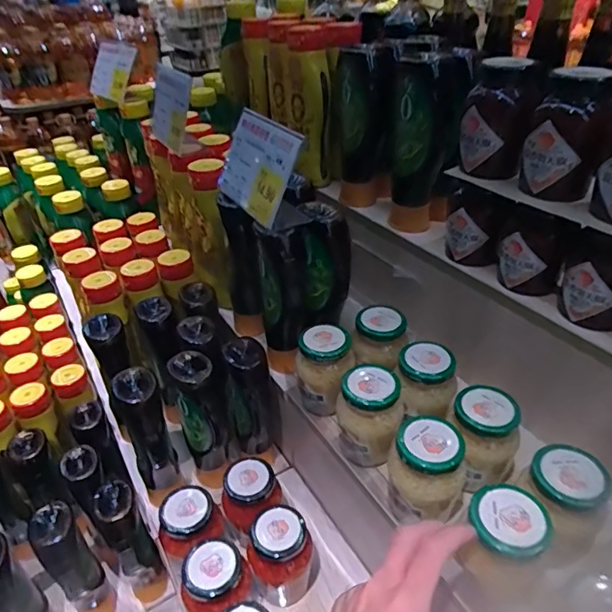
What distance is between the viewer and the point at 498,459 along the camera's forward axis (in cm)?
46.7

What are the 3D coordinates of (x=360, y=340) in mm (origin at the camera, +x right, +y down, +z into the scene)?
(65, 41, 580)

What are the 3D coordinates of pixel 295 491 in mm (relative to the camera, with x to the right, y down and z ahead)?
(-15, 252, 669)

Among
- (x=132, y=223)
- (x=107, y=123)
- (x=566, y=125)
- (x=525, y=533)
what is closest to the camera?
(x=525, y=533)

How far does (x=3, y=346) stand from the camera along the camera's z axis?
2.954 feet

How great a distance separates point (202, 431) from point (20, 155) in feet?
3.335

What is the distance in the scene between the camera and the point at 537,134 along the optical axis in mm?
426

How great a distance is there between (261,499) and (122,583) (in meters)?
0.363

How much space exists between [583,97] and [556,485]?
1.061 feet

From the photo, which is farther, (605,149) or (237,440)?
(237,440)

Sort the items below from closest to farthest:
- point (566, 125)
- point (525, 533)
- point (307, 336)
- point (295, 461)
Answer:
point (525, 533) < point (566, 125) < point (307, 336) < point (295, 461)

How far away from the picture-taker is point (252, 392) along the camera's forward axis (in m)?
0.620

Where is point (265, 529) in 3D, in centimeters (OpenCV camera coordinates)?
(-4.3, 23.7, 52.1)

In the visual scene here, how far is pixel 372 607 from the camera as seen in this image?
30.8 centimetres

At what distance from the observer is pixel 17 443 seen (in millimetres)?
722

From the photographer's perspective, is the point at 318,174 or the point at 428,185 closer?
the point at 428,185

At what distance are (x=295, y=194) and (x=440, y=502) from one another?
0.406 metres

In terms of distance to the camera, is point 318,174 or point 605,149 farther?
point 318,174

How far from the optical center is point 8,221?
1.201 meters

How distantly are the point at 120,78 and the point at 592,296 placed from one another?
921 mm

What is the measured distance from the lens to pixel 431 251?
59.3 centimetres

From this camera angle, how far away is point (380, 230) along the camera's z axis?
0.651 meters

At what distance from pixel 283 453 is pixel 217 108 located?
69.9 centimetres
